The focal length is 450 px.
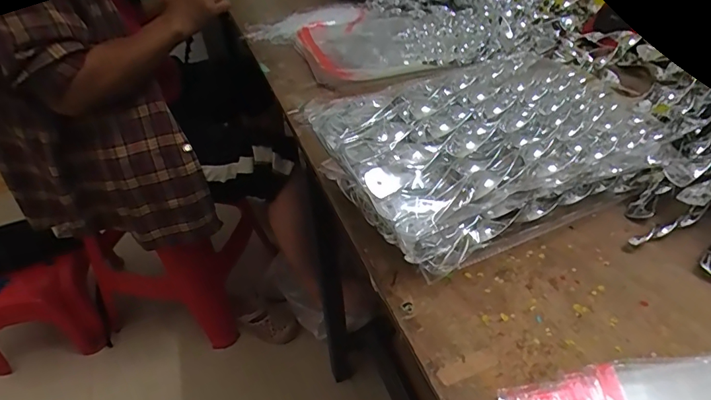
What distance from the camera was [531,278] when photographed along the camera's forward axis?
15.70 inches

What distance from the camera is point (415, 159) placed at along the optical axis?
382mm

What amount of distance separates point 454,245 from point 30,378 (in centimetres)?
130.0

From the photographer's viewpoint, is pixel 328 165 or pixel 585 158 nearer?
pixel 585 158

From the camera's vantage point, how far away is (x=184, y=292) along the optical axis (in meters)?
1.114

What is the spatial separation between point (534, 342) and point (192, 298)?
3.134 feet

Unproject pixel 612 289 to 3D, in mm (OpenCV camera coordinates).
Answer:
(222, 77, 388)

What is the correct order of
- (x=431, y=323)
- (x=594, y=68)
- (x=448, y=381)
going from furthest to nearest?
1. (x=594, y=68)
2. (x=431, y=323)
3. (x=448, y=381)

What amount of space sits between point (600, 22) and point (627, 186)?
403 millimetres

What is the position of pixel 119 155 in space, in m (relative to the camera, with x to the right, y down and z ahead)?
(-0.404, -0.076, 0.771)

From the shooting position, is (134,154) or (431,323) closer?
(431,323)

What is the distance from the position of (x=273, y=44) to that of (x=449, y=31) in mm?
334

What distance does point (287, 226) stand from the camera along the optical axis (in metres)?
0.978

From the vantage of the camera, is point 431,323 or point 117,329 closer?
point 431,323

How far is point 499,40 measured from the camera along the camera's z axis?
741 mm

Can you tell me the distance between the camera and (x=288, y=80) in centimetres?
76.6

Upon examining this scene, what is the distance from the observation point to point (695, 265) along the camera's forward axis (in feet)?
1.314

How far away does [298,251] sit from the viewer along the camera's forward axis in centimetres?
103.1

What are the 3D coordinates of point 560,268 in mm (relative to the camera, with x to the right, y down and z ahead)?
(185, 62, 407)

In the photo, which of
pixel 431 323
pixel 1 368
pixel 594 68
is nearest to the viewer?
pixel 431 323

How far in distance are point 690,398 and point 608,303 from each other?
0.303 feet

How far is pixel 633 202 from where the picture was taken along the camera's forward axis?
1.521 ft

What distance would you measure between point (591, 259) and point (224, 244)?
91.6cm
